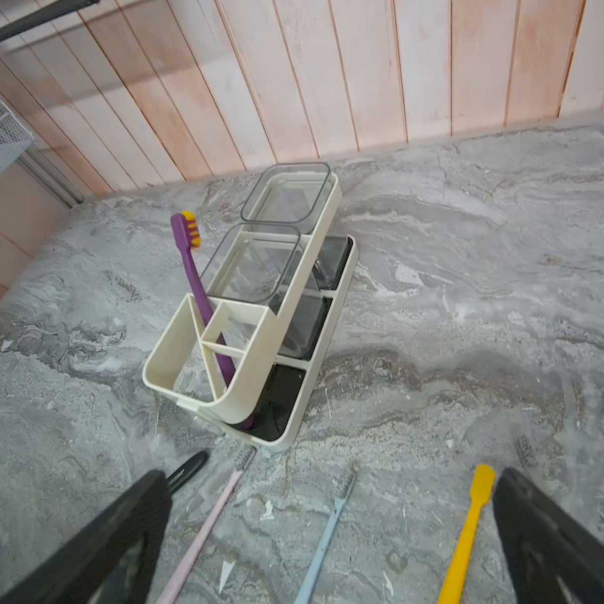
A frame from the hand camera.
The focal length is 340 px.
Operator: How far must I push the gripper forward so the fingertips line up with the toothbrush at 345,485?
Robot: roughly 115 millimetres
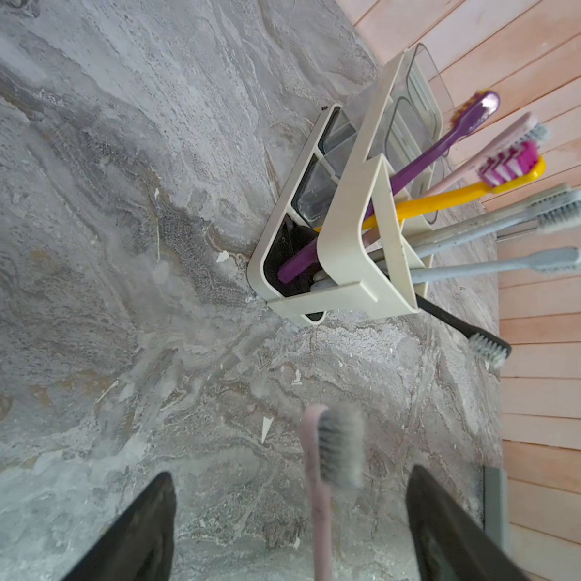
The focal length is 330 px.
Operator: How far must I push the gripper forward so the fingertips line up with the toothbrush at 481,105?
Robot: roughly 145 millimetres
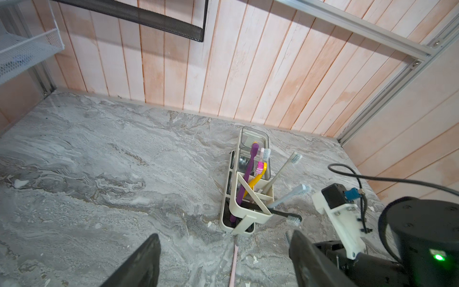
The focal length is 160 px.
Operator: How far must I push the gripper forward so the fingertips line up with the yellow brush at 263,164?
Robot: roughly 153 millimetres
